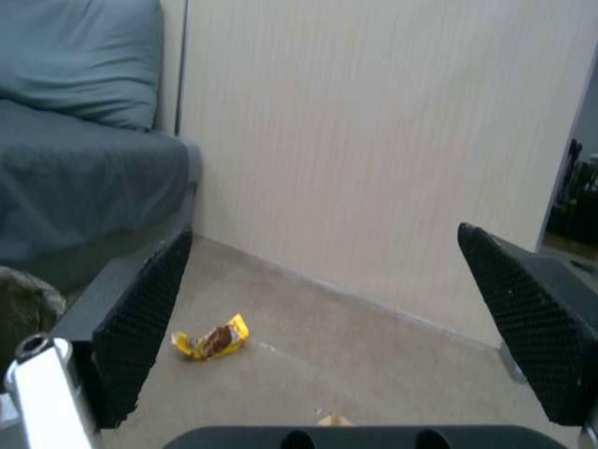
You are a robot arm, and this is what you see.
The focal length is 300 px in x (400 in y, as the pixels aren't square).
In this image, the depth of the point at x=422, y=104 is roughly 970 millimeters.
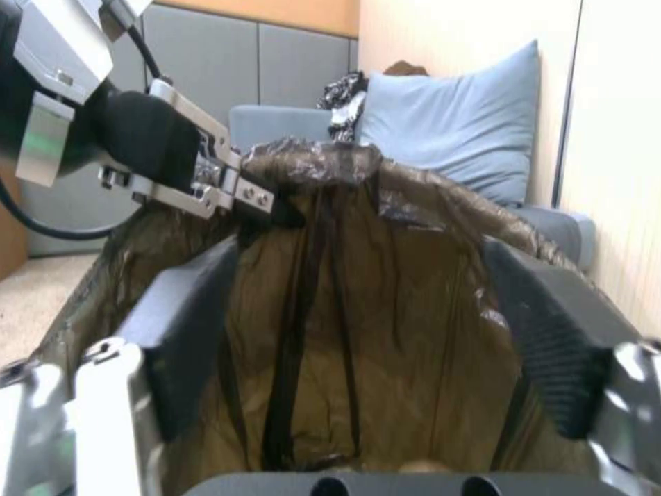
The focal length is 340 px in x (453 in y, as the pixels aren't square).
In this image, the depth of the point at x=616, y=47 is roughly 861 millimeters.
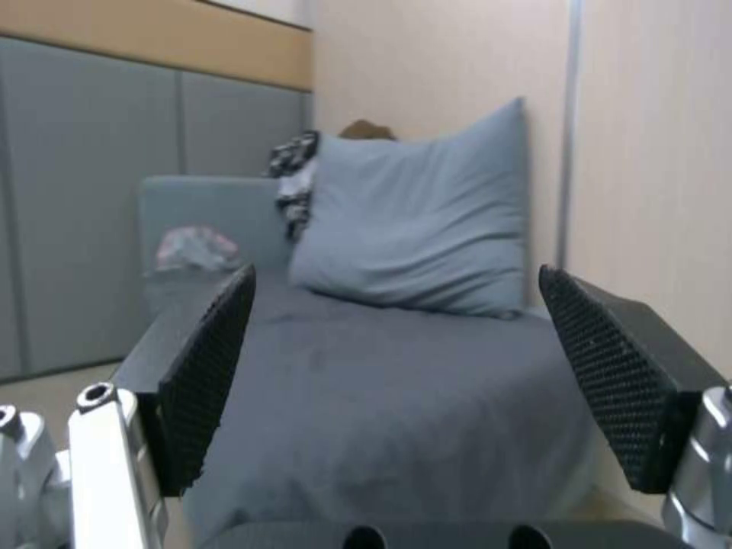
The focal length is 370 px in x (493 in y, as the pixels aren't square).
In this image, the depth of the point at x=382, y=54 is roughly 1324 millimeters.
